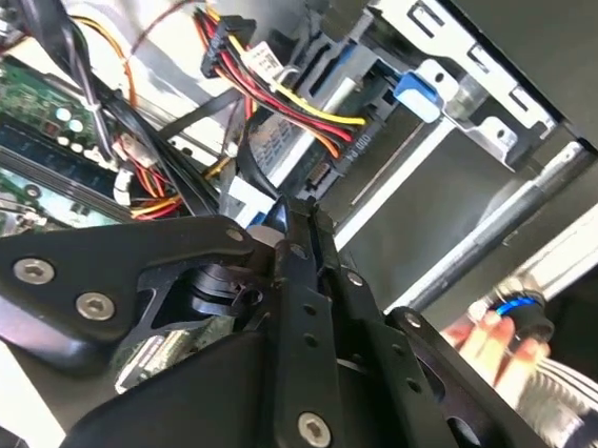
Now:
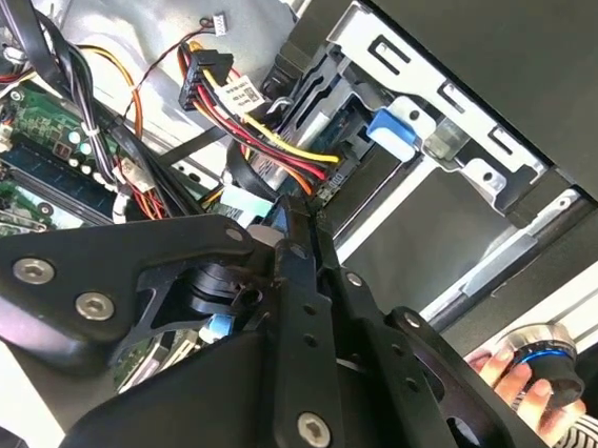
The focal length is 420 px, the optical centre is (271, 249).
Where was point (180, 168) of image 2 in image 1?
[173, 143]
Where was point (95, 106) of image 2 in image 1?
[94, 79]
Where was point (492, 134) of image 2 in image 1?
[512, 92]
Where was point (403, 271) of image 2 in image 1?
[405, 231]
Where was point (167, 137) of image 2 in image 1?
[159, 112]
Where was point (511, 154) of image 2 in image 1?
[527, 111]
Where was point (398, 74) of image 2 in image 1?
[432, 37]
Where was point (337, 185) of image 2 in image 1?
[364, 146]
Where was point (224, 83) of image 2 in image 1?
[247, 49]
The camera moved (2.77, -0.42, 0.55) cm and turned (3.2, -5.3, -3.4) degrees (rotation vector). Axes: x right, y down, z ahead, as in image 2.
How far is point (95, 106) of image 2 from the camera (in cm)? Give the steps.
In image 1: (94, 79)
Lens distortion: small
With the camera's turn undone = (94, 79) rotated by (-3.2, 5.3, 3.4) degrees = (150, 102)
Shift in x = 150 − 95 = 55 px
Pixels from centre = 150 − 271 = -121 px
Depth = (focal length × move right − pixels from centre × move ahead) / shift = (420 × 2.77 − (-121) × 0.55) / 55 = (1163.4 − (-66.55)) / 55 = 1229.95 / 55 = 22.4 cm
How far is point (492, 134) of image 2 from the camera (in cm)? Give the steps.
In image 1: (512, 92)
Lens distortion: small
With the camera's turn undone = (512, 92) rotated by (-3.2, 5.3, 3.4) degrees = (570, 126)
Shift in x = 570 − 492 = 78 px
Pixels from centre = 570 − 271 = 299 px
Depth = (focal length × move right − pixels from centre × move ahead) / shift = (420 × 2.77 − 299 × 0.55) / 78 = (1163.4 − 164.45) / 78 = 998.95 / 78 = 12.8 cm
